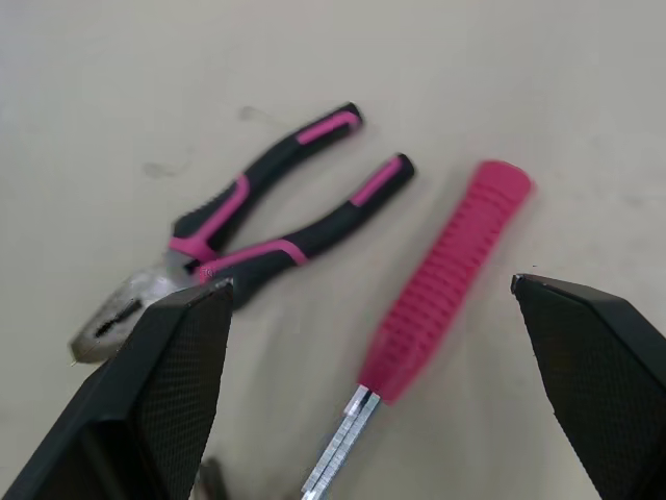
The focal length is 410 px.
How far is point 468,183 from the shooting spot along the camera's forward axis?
0.174 metres

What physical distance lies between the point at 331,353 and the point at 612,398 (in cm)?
10.3

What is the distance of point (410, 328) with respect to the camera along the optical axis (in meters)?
0.144

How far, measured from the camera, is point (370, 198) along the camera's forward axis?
16.1 cm

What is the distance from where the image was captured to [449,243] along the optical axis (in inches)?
6.00

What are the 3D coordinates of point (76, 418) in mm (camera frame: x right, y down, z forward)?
(-35, 23, 55)

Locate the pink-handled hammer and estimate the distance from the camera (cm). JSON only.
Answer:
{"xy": [447, 271], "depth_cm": 14.9}

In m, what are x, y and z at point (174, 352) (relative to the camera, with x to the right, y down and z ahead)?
(-0.026, 0.016, 0.065)

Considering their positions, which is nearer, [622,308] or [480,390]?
[622,308]

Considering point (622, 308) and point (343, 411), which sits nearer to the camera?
point (622, 308)

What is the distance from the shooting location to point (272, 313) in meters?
0.167

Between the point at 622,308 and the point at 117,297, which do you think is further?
the point at 117,297

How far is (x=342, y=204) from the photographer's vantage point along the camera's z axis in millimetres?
163

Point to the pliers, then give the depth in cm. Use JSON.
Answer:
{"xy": [278, 164], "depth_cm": 17.3}

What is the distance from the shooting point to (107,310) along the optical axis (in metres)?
0.163

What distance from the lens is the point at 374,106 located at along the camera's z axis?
19.6 centimetres

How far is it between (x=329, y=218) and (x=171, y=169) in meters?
0.093

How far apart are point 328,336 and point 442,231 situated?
2.36 inches

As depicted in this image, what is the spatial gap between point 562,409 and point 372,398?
70 millimetres
